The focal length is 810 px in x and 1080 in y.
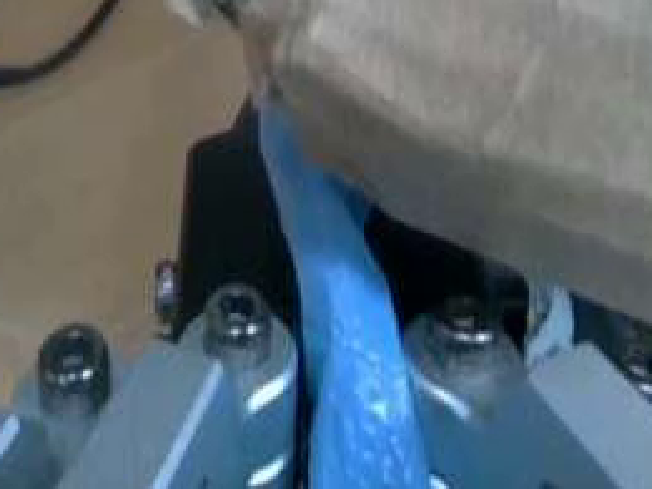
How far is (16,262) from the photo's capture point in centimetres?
55.8

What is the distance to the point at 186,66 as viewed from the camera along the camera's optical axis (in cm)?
65.0

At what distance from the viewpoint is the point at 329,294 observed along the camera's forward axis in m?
0.102

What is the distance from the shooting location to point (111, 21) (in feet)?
2.082

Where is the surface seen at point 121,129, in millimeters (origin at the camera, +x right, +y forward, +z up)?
(-158, 615, 67)

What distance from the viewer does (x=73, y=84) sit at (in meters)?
0.609

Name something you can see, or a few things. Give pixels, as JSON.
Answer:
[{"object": "cardboard", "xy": [618, 13]}, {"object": "bag", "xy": [344, 364]}]

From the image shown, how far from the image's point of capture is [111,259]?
58.5 centimetres

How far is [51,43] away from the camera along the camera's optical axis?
0.610 m

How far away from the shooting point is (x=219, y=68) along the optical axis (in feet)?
2.183
